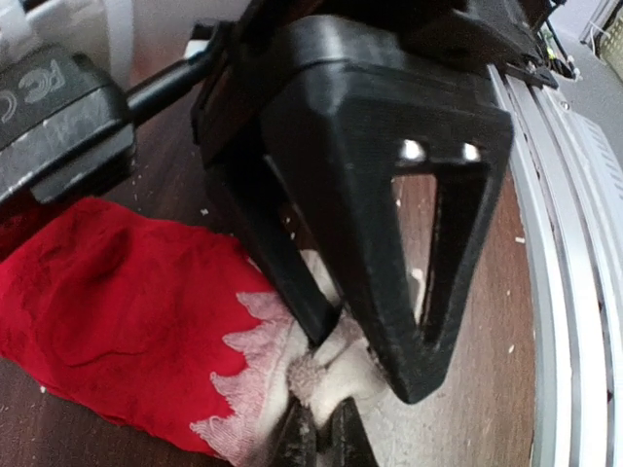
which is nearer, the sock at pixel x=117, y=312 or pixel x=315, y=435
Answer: pixel x=315, y=435
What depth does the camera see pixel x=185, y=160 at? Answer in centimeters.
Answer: around 14.2 centimeters
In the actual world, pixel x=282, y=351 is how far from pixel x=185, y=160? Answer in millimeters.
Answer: around 101 millimeters
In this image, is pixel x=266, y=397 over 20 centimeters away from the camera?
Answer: no
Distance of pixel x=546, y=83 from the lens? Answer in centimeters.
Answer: around 22.8 centimeters
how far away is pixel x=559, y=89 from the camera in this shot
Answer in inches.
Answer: around 9.4 inches
